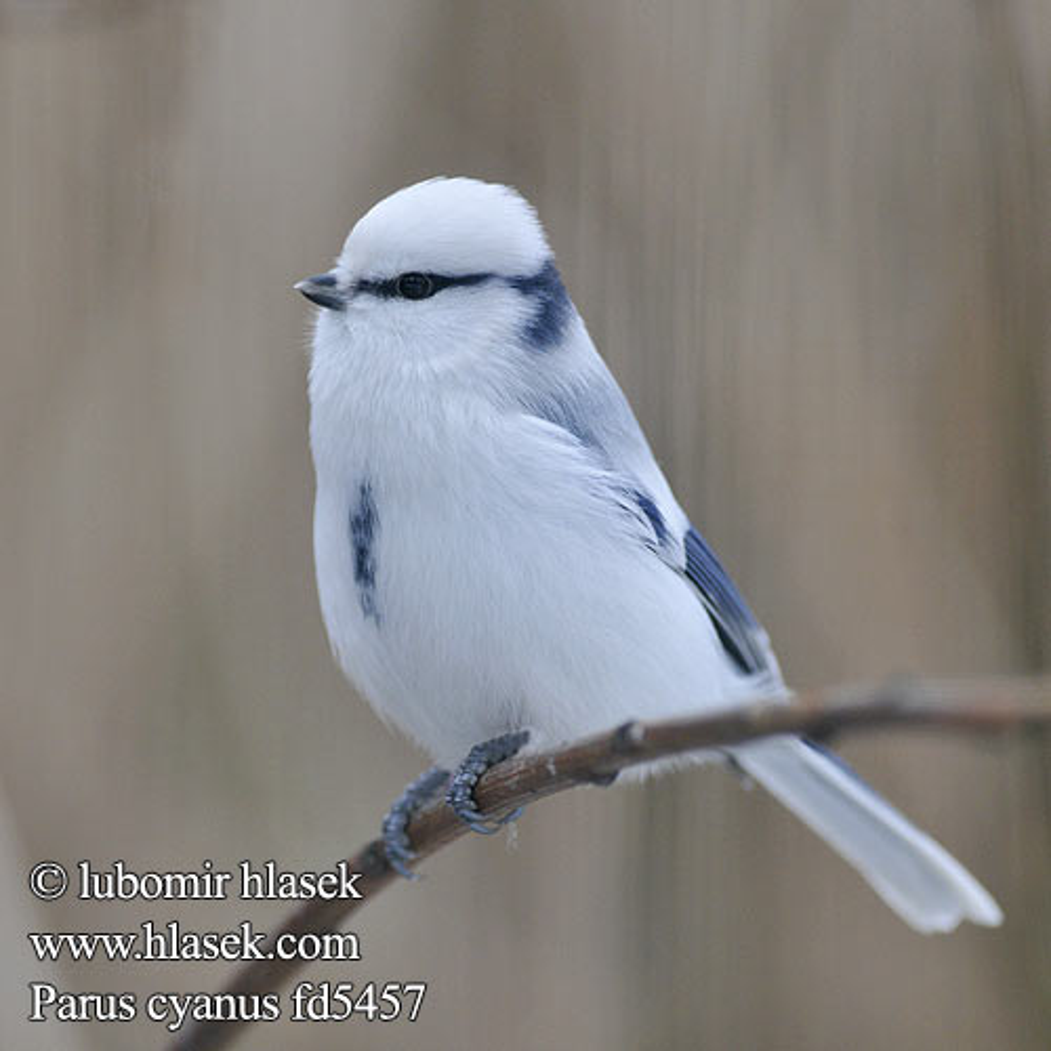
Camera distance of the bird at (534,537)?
25.1 cm
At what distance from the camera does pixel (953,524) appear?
33.4 cm
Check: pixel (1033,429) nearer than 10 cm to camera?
no
